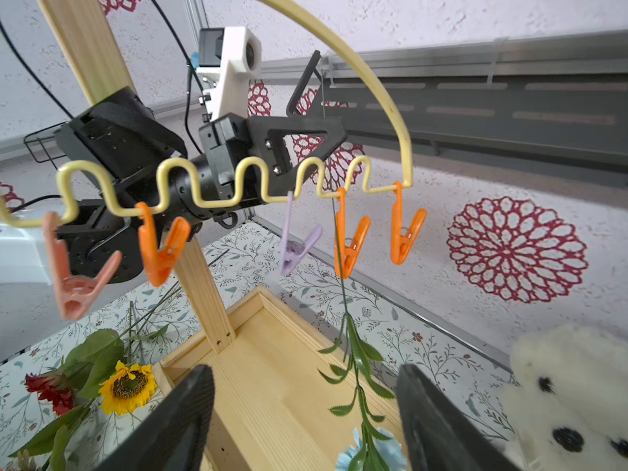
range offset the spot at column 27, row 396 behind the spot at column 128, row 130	11.2 in
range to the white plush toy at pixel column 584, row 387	9.0 in
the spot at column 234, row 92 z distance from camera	9.0 in
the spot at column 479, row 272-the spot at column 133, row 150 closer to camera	The spot at column 133, row 150
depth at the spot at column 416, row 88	13.8 in
